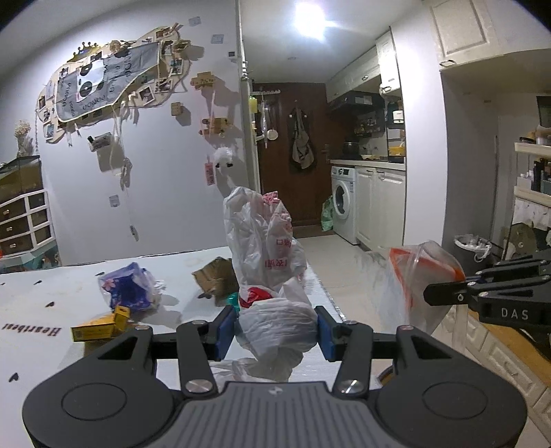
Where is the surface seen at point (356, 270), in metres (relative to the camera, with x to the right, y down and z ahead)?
(0.702, 0.160, 2.142)

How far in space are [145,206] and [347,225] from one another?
2182 millimetres

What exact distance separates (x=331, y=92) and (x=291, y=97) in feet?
1.688

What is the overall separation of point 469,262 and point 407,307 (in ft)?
4.494

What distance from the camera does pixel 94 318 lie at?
1.227ft

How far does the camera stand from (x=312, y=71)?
2.367 metres

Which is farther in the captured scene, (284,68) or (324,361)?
(284,68)

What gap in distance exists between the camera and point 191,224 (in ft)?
3.759

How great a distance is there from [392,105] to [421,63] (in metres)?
1.161

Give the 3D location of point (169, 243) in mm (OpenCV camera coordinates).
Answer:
(-507, -40, 1162)

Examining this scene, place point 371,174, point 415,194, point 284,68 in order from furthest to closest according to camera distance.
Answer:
point 284,68 > point 371,174 > point 415,194

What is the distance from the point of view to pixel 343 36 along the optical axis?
4.797 ft

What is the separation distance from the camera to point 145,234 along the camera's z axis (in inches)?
44.57

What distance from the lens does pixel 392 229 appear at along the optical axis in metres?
1.881

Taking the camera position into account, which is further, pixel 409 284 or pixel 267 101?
pixel 267 101

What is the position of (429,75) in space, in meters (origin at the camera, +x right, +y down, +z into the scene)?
(0.881, -1.008, 1.009)

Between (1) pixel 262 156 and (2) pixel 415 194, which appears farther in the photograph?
(1) pixel 262 156

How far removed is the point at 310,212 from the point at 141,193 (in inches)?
98.26

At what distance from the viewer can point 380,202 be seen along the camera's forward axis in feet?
6.599

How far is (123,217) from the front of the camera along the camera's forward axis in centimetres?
108.8

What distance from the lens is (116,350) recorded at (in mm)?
73

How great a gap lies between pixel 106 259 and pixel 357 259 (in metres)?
2.051

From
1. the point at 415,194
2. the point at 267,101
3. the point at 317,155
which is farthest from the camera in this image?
the point at 317,155
